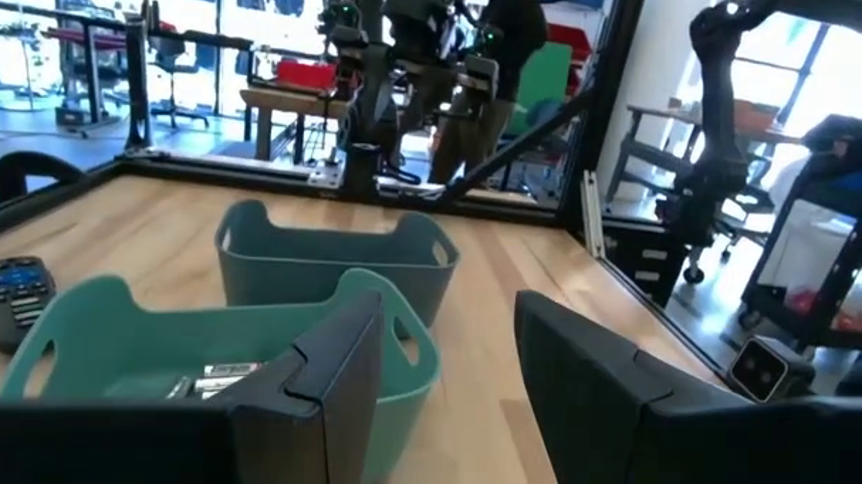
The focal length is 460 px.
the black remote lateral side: Left
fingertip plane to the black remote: 23.7 cm
